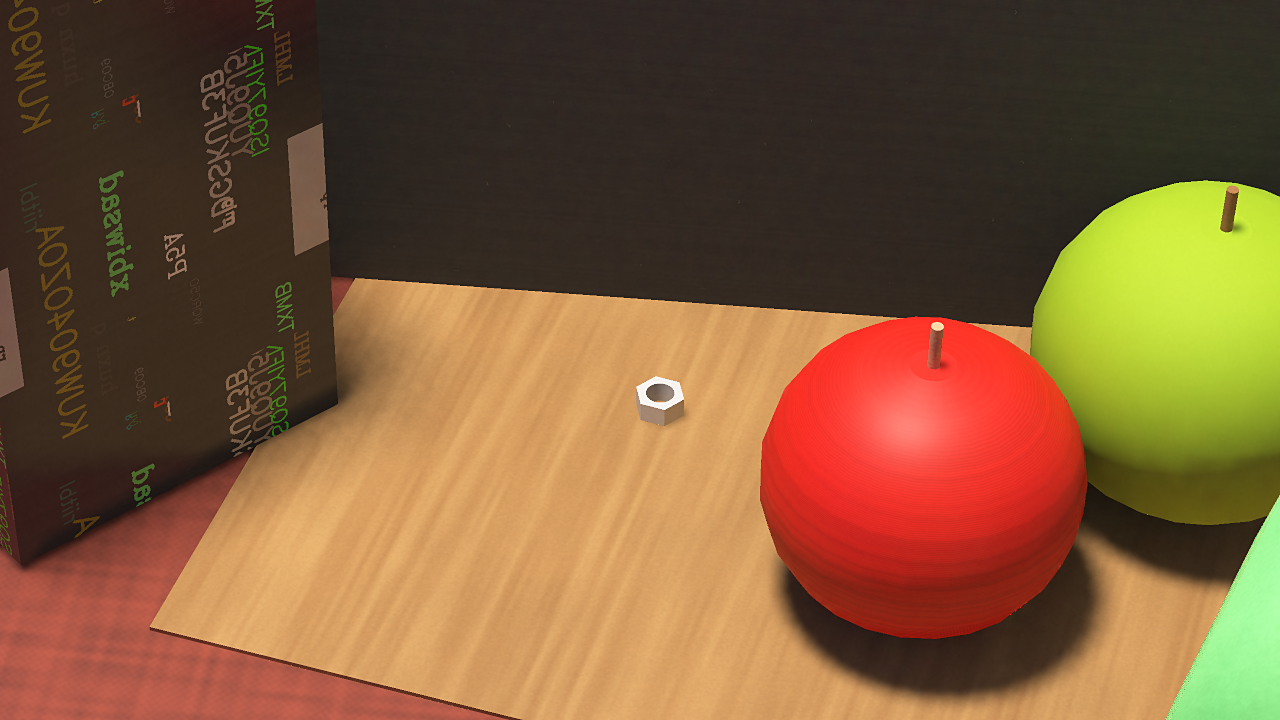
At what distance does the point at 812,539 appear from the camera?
26.61 inches

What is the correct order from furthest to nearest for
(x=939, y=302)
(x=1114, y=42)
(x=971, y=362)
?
(x=939, y=302) > (x=1114, y=42) > (x=971, y=362)

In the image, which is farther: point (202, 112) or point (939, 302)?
point (939, 302)

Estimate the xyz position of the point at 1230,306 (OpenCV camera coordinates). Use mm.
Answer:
(118, -11, 687)

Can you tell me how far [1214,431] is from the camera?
68.9 cm

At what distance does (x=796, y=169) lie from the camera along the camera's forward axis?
754 mm

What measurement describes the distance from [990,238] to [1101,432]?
0.252 ft

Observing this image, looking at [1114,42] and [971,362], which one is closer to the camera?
[971,362]

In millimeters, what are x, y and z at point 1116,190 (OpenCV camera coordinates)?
(104, -37, 750)

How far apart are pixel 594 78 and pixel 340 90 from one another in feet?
0.185

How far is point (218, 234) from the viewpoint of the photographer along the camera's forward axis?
0.700 m

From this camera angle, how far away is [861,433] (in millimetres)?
669

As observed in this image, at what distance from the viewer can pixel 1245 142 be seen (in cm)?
73.8

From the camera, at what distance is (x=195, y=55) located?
26.31 inches

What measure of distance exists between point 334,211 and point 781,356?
106 mm

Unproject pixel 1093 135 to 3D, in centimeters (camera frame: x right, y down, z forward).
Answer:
(9.8, -4.8, 74.0)

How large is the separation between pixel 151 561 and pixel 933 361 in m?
0.171

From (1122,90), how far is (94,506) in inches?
9.24

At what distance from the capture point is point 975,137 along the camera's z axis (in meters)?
0.744

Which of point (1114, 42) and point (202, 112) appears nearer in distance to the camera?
point (202, 112)

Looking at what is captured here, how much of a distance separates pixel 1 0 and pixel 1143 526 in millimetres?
266

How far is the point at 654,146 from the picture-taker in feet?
2.472

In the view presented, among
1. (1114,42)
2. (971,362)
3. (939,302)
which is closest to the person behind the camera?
(971,362)
